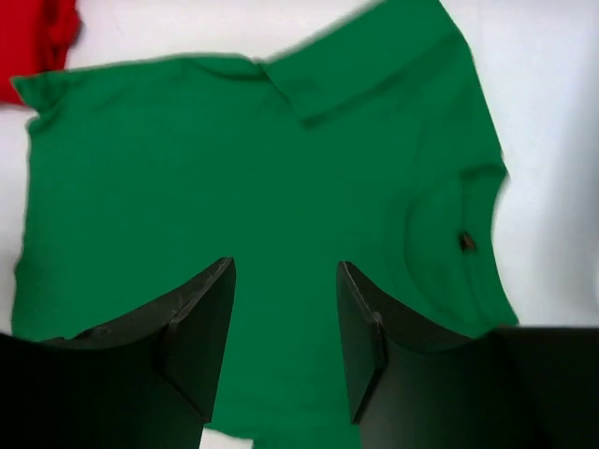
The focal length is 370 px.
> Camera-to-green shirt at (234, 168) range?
Around 15.9 inches.
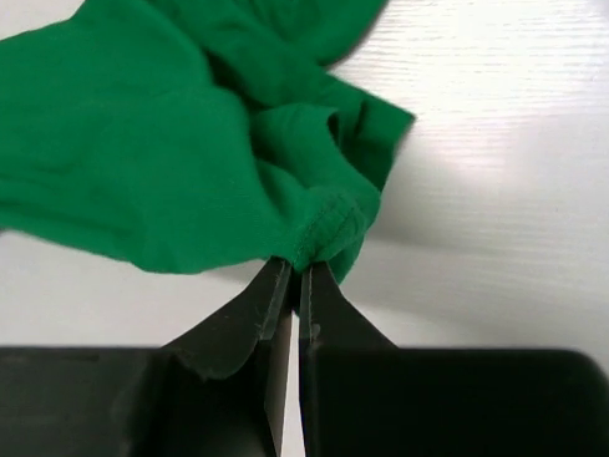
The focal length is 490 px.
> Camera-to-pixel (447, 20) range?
Around 10.7 inches.
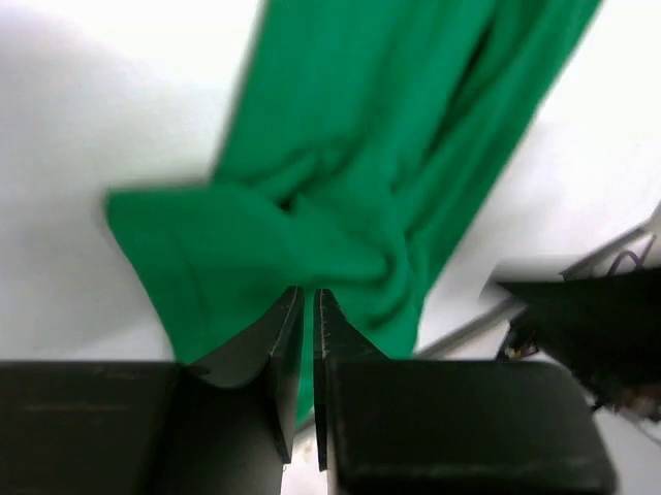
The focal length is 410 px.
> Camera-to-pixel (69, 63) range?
Around 4.4 inches.
